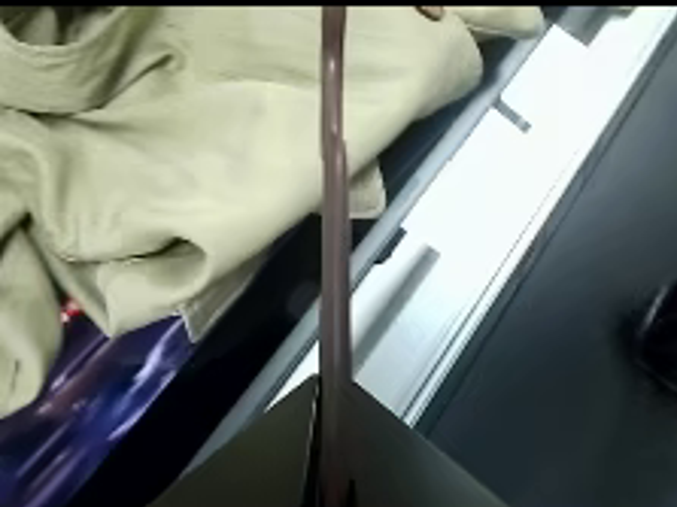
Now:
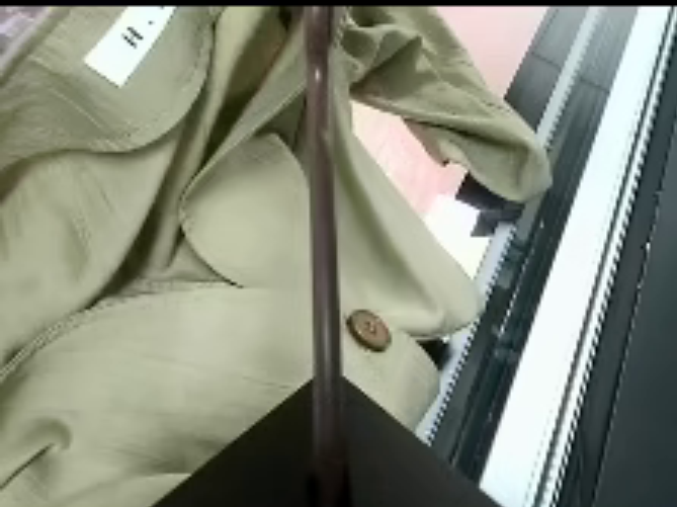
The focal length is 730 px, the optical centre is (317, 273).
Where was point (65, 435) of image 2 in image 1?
[171, 49]
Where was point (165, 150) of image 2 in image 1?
out of view
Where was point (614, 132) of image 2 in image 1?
out of view
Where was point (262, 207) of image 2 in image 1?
out of view
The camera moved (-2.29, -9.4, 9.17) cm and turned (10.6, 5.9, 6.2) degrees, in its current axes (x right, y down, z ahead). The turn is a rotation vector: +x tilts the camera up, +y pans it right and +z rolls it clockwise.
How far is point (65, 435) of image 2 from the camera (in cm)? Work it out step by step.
Same point in image 1: (171, 49)
Lens distortion: small
Corrected for the turn = (171, 49) rotated by (-10.6, -5.9, -6.2) degrees = (82, 207)
Disparity in y = 207 - 435 = -228 px
Pixels from centre = 207 - 273 = -66 px
Depth = (focal length × move down - pixels from centre × move ahead) / disparity = (730 × (-9.4) - (-66) × 9.17) / (-228) = (-6862 - (-605.22)) / (-228) = -6256.78 / (-228) = 27.4 cm
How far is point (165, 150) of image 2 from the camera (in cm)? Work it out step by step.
Same point in image 1: out of view, so can't triangulate
Estimated depth ≈ 30.3 cm
